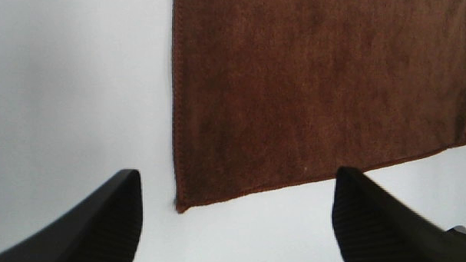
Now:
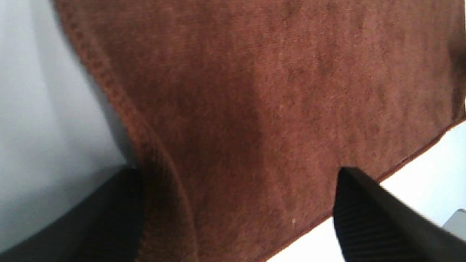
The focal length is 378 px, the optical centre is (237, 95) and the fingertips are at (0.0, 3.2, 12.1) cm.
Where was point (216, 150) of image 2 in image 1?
[257, 99]
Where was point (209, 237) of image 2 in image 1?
[245, 154]
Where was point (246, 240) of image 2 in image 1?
[270, 167]
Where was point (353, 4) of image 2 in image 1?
[364, 27]
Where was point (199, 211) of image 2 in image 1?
[242, 135]
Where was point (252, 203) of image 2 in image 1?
[277, 144]
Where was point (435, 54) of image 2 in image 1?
[439, 81]
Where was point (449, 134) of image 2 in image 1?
[450, 150]
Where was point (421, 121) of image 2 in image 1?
[422, 131]
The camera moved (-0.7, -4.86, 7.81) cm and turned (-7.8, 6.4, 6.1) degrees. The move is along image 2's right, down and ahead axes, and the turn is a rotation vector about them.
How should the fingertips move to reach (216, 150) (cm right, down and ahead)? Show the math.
Match in image 1: (257, 99)
Lens distortion: small
With the camera's turn undone = (257, 99) rotated by (7.8, -6.4, -6.1) degrees = (212, 47)
Disparity in y = 47 - 150 = -103 px
Pixels from centre = 47 - 95 = -48 px
Depth = (focal length * move down - pixels from centre * move ahead) / disparity = (378 * (-4.86) - (-48) * 7.81) / (-103) = (-1837.08 - (-374.88)) / (-103) = -1462.2 / (-103) = 14.2 cm
Right of the camera = (x - centre x) * depth / focal length = (216 - 237) * 14.2 / 378 = -0.8 cm
Down from the camera = (y - centre y) * depth / focal length = (150 - 95) * 14.2 / 378 = 2.1 cm
Offset = (right, down, depth) - fingertips = (-0.8, 2.1, 14.2) - (0.0, 3.2, 12.1) = (-0.8, -1.1, 2.1) cm
Would the fingertips close on that exact spot? no
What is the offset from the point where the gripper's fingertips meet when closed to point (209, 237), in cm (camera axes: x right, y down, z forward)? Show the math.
Match in image 1: (245, 154)
Lens distortion: small
With the camera's turn undone = (245, 154) rotated by (7.8, -6.4, -6.1) degrees = (206, 103)
Disparity in y = 103 - 237 = -134 px
Pixels from centre = 103 - 95 = 8 px
Depth = (focal length * move down - pixels from centre * move ahead) / disparity = (378 * (-4.86) - 8 * 7.81) / (-134) = (-1837.08 - 62.48) / (-134) = -1899.56 / (-134) = 14.2 cm
Right of the camera = (x - centre x) * depth / focal length = (209 - 237) * 14.2 / 378 = -1.1 cm
Down from the camera = (y - centre y) * depth / focal length = (237 - 95) * 14.2 / 378 = 5.3 cm
Offset = (right, down, depth) - fingertips = (-1.1, 5.3, 14.2) - (0.0, 3.2, 12.1) = (-1.1, 2.1, 2.1) cm
Would the fingertips close on that exact spot? no
